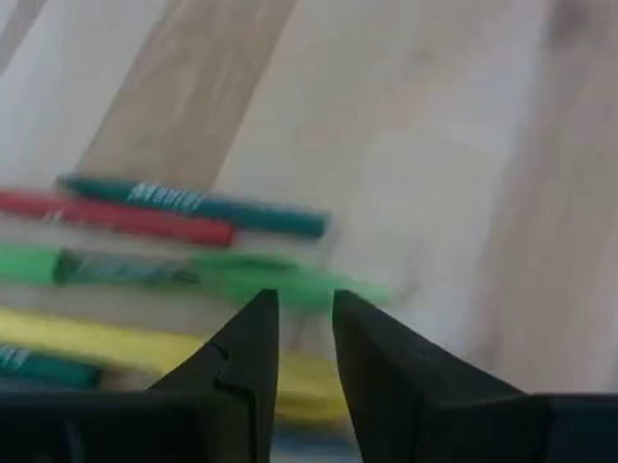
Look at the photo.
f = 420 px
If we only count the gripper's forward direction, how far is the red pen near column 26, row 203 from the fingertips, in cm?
3.2 centimetres in the pointing direction.
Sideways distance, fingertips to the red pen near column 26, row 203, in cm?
Roughly 8.8 centimetres to the left.
